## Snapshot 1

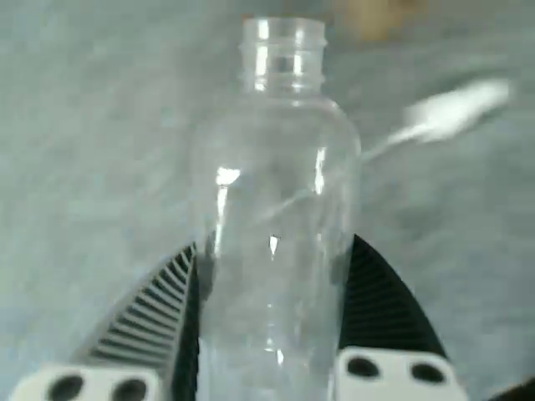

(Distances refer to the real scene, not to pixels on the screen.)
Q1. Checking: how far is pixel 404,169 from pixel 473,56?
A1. Approximately 0.072 m.

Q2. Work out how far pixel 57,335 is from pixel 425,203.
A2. I get 0.258 m.

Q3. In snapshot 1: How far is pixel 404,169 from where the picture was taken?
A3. Approximately 0.224 m.

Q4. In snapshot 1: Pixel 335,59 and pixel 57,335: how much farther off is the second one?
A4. Around 0.040 m deeper.

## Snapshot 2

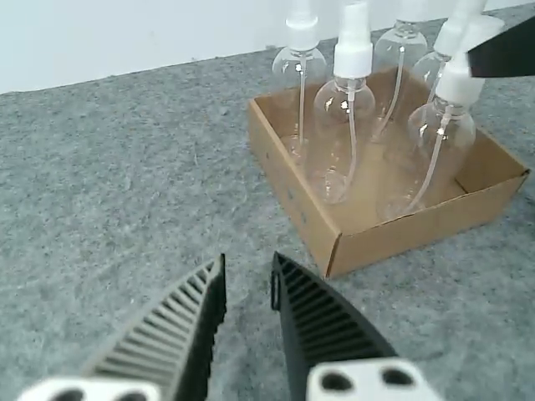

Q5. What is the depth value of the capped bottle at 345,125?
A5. Looks like 0.254 m.

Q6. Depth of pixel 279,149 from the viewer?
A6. Depth: 0.272 m.

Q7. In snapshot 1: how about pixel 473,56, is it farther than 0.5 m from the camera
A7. no

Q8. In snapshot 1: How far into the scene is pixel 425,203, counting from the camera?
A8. Pixel 425,203 sits about 0.226 m away.

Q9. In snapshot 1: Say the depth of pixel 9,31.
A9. It's 0.240 m away.

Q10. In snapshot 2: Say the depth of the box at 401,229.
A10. Looks like 0.243 m.

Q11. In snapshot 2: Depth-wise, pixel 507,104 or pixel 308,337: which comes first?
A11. Pixel 308,337 is closest.

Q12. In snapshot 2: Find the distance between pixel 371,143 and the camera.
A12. The depth is 0.352 m.

